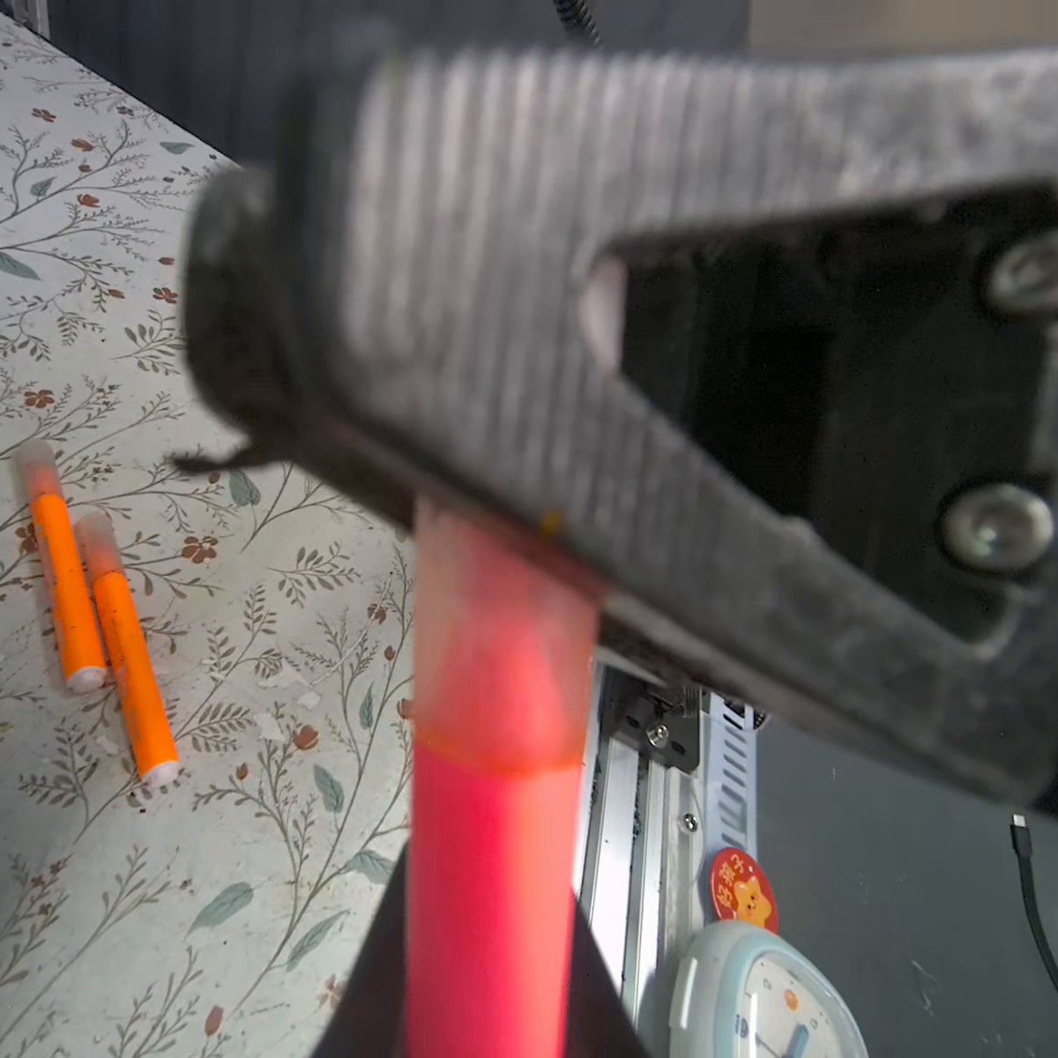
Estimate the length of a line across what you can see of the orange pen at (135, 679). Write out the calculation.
Real size ≈ 13.6 cm
Endpoints: (93, 513), (163, 785)
Apparent size = √((163 - 93)² + (785 - 513)²) = 281 px
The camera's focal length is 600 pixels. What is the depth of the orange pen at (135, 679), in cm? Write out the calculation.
Depth = focal length · real size / apparent size = 600 · 13.6 / 281 = 29.0 cm
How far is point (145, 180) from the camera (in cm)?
49.5
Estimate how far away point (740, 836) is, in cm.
37.6
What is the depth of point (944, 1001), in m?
0.372
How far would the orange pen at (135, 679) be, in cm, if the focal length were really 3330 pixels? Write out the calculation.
Depth = focal length · real size / apparent size = 3330 · 13.6 / 281 = 161.2 cm
